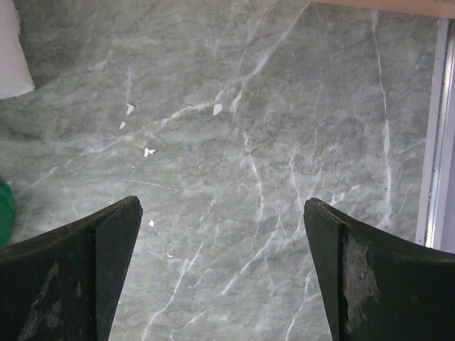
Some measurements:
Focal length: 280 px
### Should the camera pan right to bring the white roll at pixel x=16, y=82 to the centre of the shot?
no

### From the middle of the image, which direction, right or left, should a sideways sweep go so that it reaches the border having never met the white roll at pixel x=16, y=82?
right

